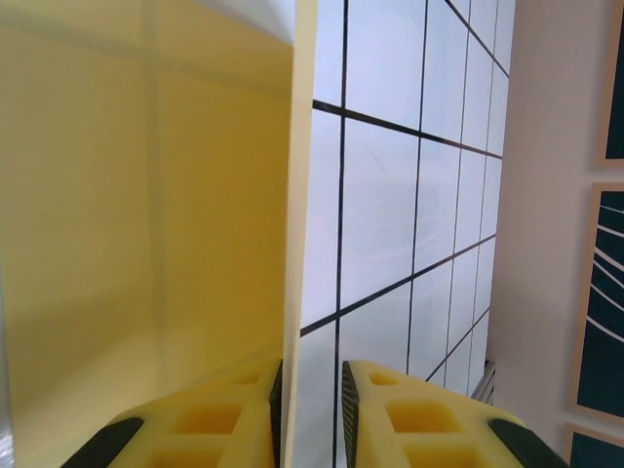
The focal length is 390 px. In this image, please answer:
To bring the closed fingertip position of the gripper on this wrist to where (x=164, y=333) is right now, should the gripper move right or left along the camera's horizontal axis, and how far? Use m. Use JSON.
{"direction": "left", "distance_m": 0.045}

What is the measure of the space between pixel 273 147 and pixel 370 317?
125 mm

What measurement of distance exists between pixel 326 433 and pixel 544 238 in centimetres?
48.6

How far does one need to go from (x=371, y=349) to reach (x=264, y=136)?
150 mm

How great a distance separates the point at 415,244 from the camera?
277 millimetres

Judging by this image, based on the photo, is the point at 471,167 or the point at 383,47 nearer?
the point at 383,47

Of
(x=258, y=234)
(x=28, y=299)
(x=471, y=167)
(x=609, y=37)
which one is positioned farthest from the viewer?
(x=609, y=37)

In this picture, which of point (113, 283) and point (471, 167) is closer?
point (113, 283)

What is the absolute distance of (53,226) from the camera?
0.089m

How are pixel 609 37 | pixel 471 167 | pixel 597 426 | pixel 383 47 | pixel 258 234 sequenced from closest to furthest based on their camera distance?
pixel 258 234, pixel 383 47, pixel 471 167, pixel 609 37, pixel 597 426

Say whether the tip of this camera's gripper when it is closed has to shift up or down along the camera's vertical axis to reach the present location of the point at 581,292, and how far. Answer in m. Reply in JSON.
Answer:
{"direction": "down", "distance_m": 0.044}

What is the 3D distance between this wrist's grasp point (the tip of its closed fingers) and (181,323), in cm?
5.0

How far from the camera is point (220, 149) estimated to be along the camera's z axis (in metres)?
0.126

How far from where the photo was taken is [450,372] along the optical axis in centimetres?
39.5

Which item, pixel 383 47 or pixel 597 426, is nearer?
pixel 383 47

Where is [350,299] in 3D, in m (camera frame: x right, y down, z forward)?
(0.022, 0.034, 0.207)

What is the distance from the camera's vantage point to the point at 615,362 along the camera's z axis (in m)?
0.517

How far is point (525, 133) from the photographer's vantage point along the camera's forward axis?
54.2 centimetres

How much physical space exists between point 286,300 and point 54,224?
0.091m

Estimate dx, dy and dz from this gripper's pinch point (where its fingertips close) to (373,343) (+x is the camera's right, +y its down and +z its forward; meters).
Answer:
(0.038, 0.032, 0.142)

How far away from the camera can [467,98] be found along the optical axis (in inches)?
13.55

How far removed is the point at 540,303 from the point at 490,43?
14.62 inches

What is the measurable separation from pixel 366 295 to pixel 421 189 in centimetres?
9.8

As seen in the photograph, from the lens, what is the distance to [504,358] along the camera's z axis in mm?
596

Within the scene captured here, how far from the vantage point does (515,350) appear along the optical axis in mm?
586

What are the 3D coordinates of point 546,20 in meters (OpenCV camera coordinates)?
(0.318, -0.290, 0.514)

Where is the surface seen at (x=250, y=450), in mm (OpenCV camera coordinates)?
(-9, 31, 55)
